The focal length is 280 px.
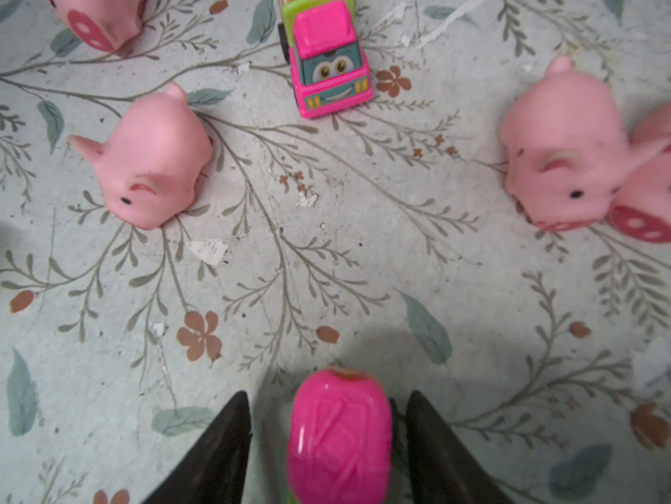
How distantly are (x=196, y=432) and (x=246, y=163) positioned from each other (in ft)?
0.318

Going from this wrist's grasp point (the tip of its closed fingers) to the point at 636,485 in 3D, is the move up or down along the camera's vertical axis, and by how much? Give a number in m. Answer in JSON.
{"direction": "down", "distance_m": 0.019}

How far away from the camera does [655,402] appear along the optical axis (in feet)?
0.311

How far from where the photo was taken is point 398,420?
3.87 inches

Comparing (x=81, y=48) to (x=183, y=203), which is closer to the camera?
(x=183, y=203)

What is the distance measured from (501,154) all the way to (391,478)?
0.381 feet

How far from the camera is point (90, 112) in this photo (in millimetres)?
125

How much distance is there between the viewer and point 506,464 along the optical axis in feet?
0.310

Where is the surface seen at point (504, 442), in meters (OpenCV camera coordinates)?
(0.055, 0.058, 0.095)

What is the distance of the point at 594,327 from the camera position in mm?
99

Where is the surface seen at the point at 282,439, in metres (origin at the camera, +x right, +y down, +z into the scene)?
(-0.019, 0.061, 0.099)

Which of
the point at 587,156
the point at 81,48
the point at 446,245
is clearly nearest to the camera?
the point at 587,156

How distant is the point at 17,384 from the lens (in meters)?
0.107

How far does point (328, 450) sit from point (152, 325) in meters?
0.080

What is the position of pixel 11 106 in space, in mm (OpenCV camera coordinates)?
(-154, -65, 128)

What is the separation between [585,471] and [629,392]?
1.09 inches

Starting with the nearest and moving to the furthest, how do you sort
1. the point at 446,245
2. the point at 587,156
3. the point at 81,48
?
the point at 587,156
the point at 446,245
the point at 81,48

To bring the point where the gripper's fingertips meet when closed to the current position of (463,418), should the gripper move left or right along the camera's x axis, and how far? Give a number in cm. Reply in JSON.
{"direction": "right", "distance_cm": 4.6}

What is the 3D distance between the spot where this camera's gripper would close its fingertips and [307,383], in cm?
2.0

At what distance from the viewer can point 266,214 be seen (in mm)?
112

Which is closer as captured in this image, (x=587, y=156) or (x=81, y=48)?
(x=587, y=156)

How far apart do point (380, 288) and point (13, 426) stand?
0.482 feet

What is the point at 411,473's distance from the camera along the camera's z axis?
3.69 inches

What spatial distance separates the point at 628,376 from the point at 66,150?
0.766ft

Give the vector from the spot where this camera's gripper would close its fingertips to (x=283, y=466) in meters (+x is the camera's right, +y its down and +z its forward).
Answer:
(-0.014, 0.020, 0.002)

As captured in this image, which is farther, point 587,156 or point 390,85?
point 390,85

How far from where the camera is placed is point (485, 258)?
0.344 ft
